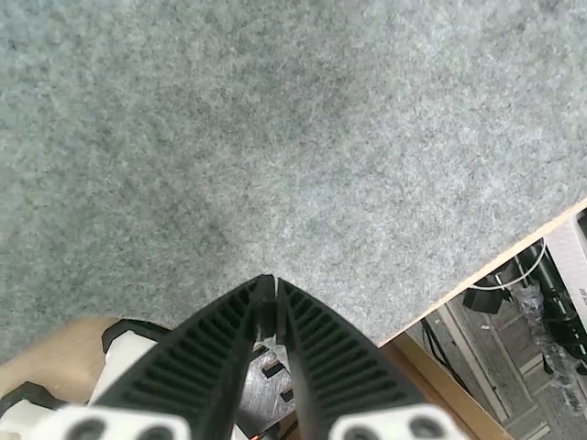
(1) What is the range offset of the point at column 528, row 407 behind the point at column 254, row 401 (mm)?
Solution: Around 896 mm
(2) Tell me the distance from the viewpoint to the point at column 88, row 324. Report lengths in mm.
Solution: Around 190 mm
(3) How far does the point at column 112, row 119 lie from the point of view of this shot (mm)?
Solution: Around 173 mm
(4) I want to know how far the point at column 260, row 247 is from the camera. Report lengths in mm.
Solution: Around 195 mm
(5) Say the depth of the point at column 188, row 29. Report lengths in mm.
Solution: Around 170 mm
